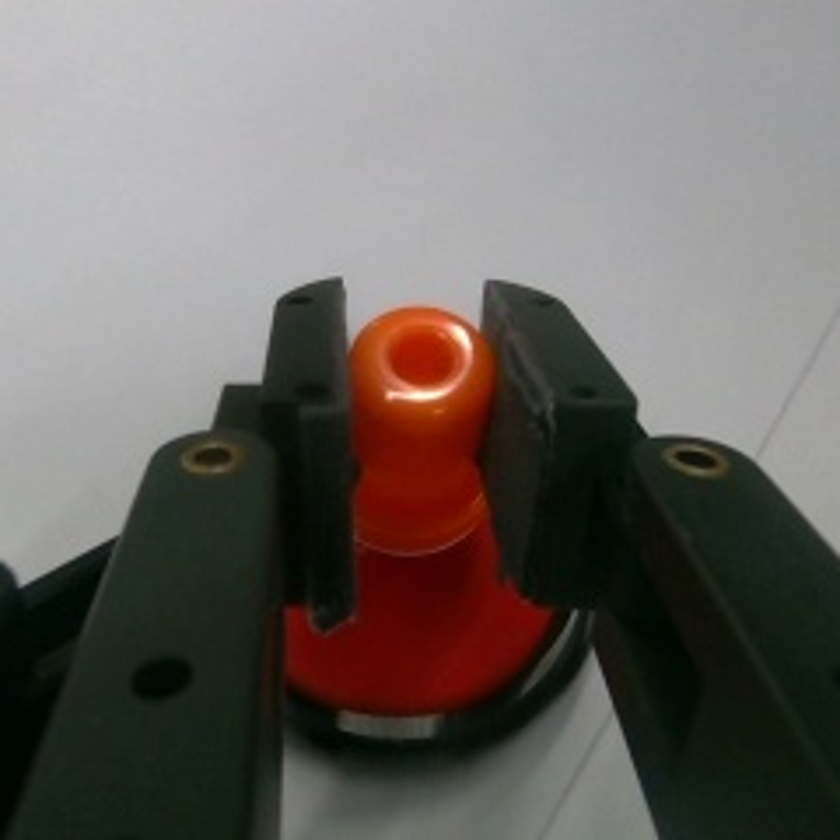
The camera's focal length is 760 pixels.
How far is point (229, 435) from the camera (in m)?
0.078
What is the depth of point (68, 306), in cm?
16.8
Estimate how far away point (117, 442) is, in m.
0.147
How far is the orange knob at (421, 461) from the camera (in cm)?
10.4
